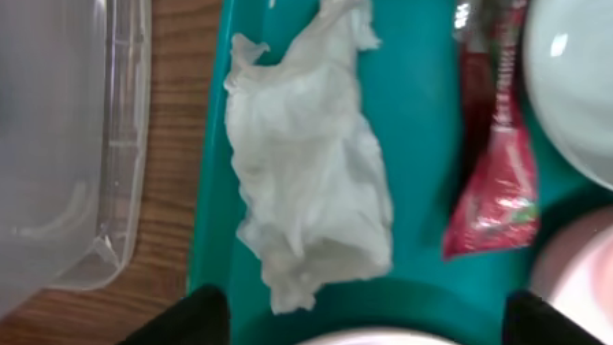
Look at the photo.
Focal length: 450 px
1. If this photo were printed as a transparency, would the red wrapper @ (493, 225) appear on the right or left when viewed face-down?
Left.
2. If the red wrapper tows the white tissue behind it, which way is the pair heading in the image, left or right?
Right.
